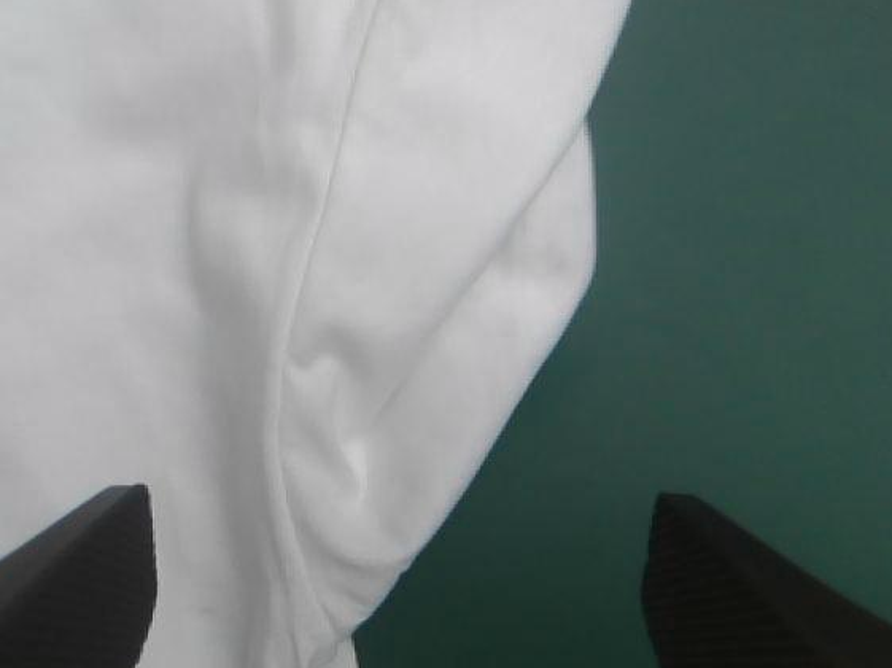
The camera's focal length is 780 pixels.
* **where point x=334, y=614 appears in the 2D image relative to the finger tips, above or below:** Below.
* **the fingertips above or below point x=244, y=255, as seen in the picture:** Below.
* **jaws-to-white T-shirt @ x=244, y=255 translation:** Left: 3.9 centimetres, up: 2.4 centimetres and forward: 8.7 centimetres.
